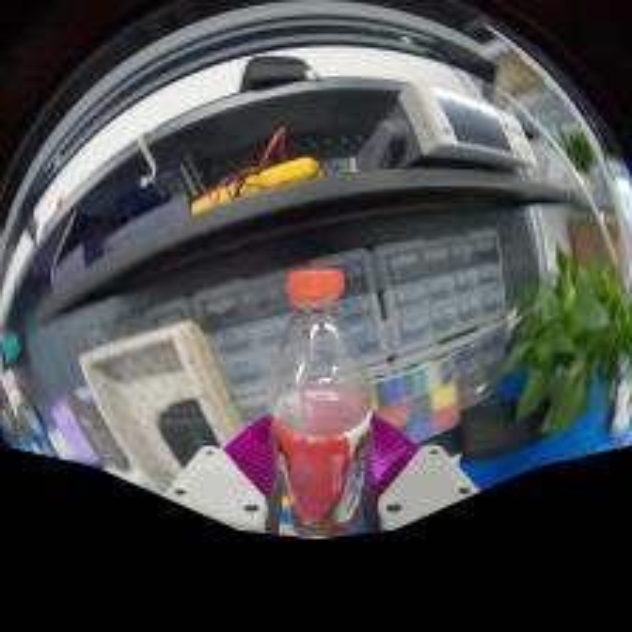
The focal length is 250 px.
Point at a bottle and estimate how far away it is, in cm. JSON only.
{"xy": [320, 385], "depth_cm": 10.0}
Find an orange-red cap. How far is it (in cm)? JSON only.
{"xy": [306, 286], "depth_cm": 10.3}
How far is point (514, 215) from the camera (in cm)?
51.5
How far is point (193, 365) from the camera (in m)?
0.272
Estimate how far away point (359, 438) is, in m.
0.107
